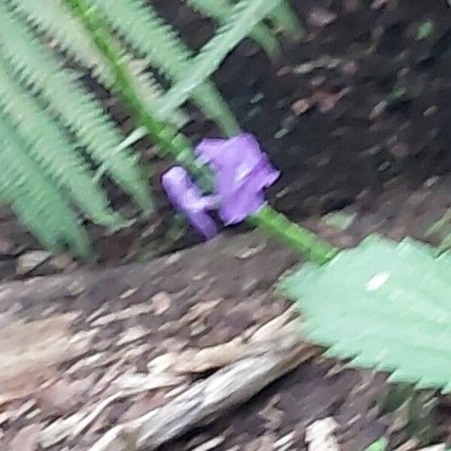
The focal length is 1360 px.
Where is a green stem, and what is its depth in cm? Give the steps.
Pixel: (294, 235)
Endpoints: (256, 213), (332, 257)
Span in pixels = √((332 − 256)² + (257 − 213)²) = 88 px
Actual span ≈ 1.5 cm
Depth = focal length × actual span / span in pixels = 1360 × 1.5 / 88 = 23.2 cm
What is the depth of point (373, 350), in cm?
16.4
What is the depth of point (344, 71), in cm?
32.8
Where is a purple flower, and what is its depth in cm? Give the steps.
Pixel: (238, 174)
Endpoints: (228, 139), (248, 215)
Span in pixels = √((248 − 228)² + (215 − 139)²) = 79 px
Actual span ≈ 1.5 cm
Depth = focal length × actual span / span in pixels = 1360 × 1.5 / 79 = 25.8 cm
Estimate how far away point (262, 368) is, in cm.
27.3
